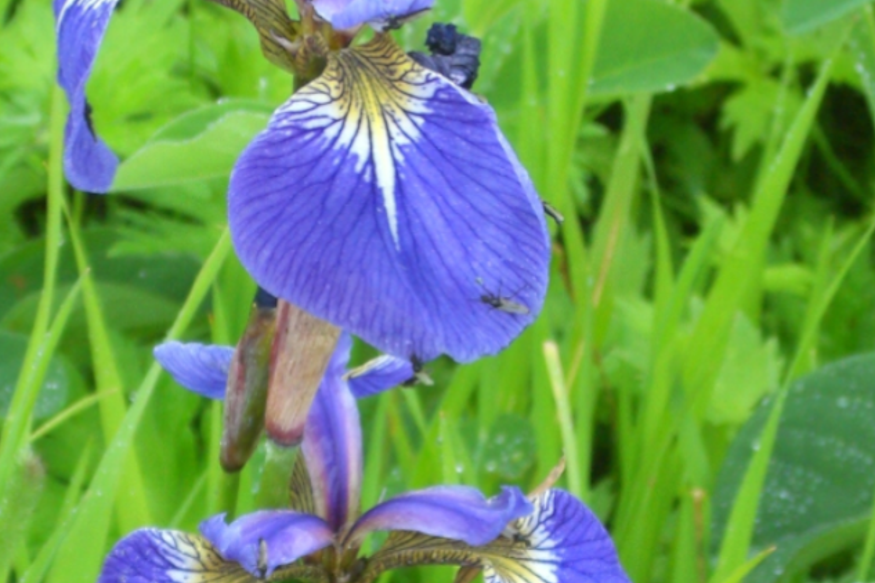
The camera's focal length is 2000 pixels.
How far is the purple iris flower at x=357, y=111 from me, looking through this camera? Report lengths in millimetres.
305 millimetres or so.
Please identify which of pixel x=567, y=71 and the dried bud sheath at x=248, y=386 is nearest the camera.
The nearer one is the dried bud sheath at x=248, y=386.
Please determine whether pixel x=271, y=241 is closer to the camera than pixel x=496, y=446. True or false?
True
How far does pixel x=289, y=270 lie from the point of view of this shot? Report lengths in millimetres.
Its depth is about 288 millimetres.
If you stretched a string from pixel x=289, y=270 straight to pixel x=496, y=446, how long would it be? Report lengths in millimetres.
Best guess: 212 millimetres.
